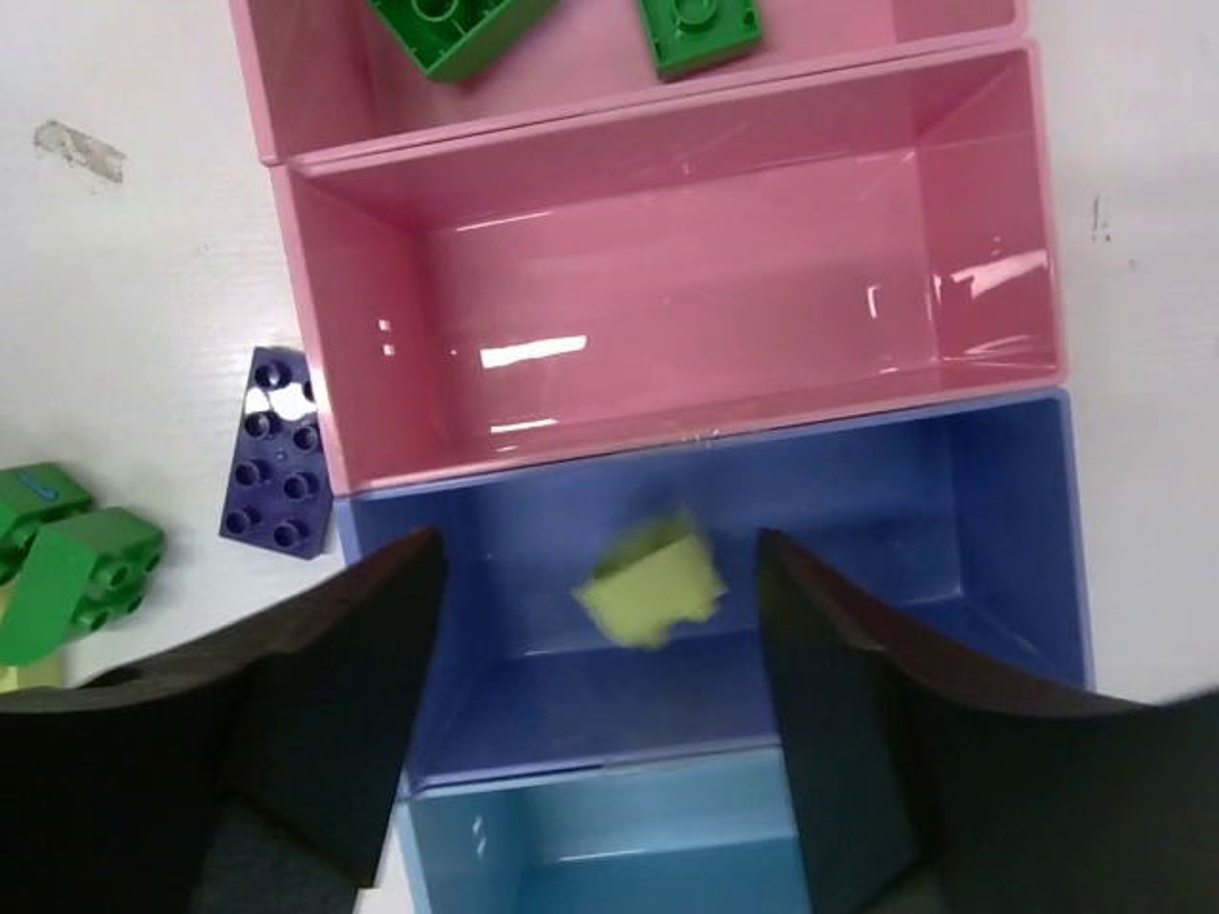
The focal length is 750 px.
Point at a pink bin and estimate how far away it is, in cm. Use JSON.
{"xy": [802, 248], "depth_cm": 22.9}
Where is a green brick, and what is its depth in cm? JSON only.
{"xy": [90, 562], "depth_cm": 22.0}
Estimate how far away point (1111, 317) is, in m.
0.231
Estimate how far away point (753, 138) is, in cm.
19.1
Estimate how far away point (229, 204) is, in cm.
23.7
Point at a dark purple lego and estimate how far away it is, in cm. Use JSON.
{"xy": [277, 503], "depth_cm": 23.9}
